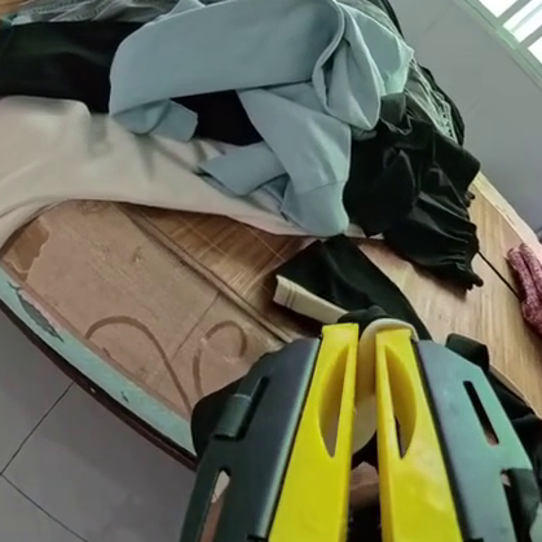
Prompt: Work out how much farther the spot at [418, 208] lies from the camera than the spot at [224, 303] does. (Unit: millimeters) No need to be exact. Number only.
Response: 276

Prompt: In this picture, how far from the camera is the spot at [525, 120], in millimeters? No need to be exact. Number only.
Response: 2006

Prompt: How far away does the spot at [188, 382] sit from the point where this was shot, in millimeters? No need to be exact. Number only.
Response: 402

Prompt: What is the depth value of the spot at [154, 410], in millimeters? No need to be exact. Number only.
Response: 441

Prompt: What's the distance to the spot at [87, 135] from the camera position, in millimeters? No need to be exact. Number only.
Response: 414

